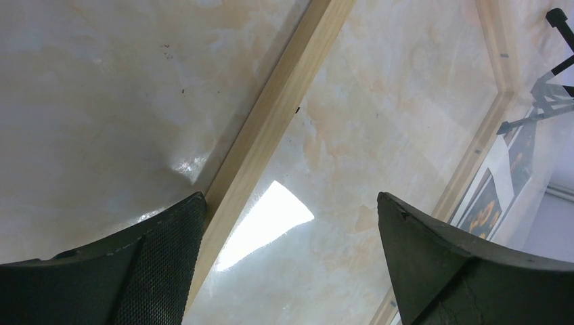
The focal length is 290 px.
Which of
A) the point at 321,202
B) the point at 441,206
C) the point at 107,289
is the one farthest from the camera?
the point at 441,206

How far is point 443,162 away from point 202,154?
0.294 meters

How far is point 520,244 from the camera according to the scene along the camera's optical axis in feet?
2.846

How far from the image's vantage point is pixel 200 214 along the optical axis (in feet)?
0.447

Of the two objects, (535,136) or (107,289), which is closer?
(107,289)

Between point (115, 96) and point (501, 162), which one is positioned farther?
point (501, 162)

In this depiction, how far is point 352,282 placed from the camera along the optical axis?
0.991ft

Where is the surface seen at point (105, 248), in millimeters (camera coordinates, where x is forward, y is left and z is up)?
(78, 51, -23)

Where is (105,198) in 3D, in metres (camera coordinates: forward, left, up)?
(0.126, 0.081, -0.016)

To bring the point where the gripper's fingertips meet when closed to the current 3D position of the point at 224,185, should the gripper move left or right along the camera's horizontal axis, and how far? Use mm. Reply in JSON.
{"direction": "left", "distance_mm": 36}

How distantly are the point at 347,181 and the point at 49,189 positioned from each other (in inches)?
7.26

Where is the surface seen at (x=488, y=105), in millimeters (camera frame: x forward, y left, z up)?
(365, -248, 72)

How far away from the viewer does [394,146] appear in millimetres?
261

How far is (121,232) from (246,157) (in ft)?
0.242

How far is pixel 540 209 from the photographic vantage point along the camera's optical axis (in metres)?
0.884

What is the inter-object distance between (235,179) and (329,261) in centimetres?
14.6

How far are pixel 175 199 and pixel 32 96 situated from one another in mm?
70

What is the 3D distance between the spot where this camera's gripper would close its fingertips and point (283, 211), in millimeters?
53

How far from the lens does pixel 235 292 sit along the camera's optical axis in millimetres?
198

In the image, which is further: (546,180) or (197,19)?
(546,180)

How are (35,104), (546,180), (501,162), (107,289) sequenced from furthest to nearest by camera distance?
(546,180) > (501,162) > (35,104) > (107,289)

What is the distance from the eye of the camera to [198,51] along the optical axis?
12.9cm

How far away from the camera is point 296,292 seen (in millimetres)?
245

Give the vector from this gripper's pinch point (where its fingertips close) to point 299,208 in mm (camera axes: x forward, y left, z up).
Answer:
(61, -6, -13)

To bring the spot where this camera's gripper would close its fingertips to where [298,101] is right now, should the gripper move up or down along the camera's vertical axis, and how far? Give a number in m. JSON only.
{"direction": "up", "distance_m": 0.054}

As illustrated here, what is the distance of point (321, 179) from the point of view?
21.3 cm
